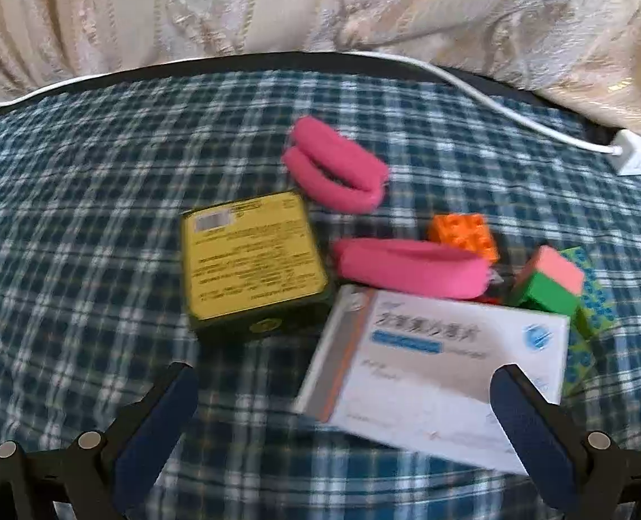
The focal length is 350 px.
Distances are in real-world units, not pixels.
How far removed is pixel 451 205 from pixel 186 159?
18.9 cm

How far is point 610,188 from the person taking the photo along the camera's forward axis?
0.785ft

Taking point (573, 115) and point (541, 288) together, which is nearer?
point (541, 288)

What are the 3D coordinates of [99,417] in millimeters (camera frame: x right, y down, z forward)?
(-114, 79, 137)

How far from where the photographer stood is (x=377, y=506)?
123mm

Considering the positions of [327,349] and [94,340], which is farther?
[94,340]

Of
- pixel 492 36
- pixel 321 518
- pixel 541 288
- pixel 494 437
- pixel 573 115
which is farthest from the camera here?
pixel 573 115

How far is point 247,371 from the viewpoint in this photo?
156 millimetres

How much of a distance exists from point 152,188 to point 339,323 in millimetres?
165

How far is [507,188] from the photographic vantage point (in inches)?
8.90

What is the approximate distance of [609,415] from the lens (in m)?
0.136

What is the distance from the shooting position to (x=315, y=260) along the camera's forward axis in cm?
15.3

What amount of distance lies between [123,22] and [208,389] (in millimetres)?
374

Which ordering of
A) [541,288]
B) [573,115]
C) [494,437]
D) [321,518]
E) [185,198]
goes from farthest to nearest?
[573,115] > [185,198] > [541,288] > [321,518] > [494,437]

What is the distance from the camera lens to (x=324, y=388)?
129mm

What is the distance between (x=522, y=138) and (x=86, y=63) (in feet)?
1.648

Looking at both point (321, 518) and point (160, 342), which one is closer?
point (321, 518)

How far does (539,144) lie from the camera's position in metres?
0.261

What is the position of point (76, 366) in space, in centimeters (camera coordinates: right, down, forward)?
(-13.7, 5.8, 15.1)

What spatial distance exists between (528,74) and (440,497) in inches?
14.09

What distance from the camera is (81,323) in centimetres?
16.5

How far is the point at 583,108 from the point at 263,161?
334 millimetres

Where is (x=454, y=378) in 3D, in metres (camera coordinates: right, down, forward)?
(0.048, 0.044, 0.114)
